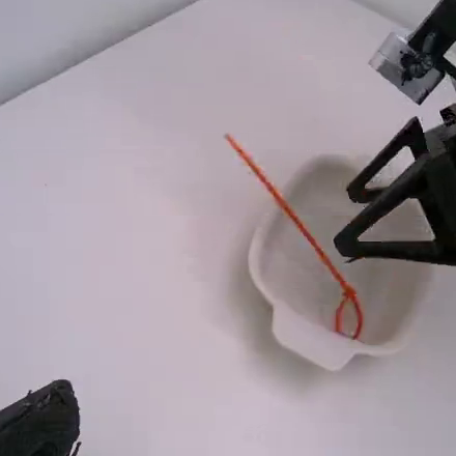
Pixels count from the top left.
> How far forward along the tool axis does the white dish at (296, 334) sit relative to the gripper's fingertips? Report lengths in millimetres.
About 152 millimetres.
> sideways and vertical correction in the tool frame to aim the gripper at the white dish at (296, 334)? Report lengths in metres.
0.015 metres to the right, 0.098 metres down.
